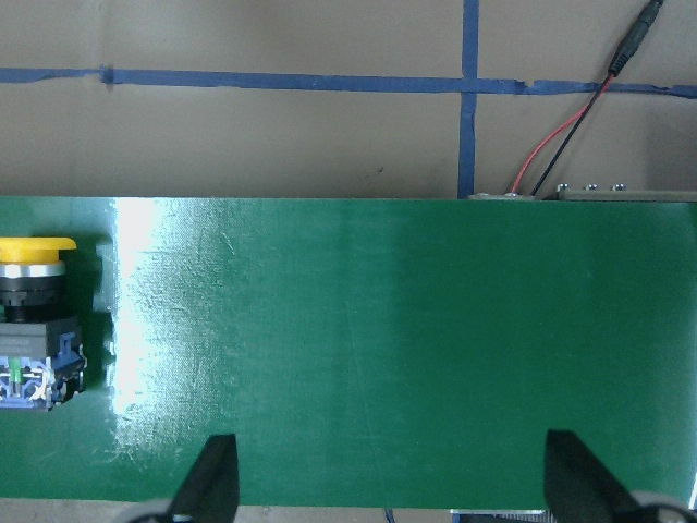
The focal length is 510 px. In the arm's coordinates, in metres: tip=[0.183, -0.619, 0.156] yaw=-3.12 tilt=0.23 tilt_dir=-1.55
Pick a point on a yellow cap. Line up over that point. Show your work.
Yellow cap: at (25, 251)
Spot straight below the gripper: (377, 402)
Offset right in the image: about -0.163 m
Offset up in the image: about 0.077 m
Image right, in the arm's axes = (cos(yaw), sin(yaw)) = (cos(-3.12), sin(-3.12)) = (-1.000, -0.022)
Image up, in the arm's axes = (-sin(yaw), cos(yaw)) = (0.022, -1.000)
Move = offset right * image right + offset up * image up = -0.163 * (-1.000, -0.022) + 0.077 * (0.022, -1.000) = (0.165, -0.073) m
Target = tip + move = (0.183, -0.619) + (0.165, -0.073) = (0.348, -0.692) m
Distance to move = sqrt(0.165^2 + (-0.073)^2) = 0.180 m
Lined up before the move (within 0.02 m)? 0.180 >= 0.02, so no
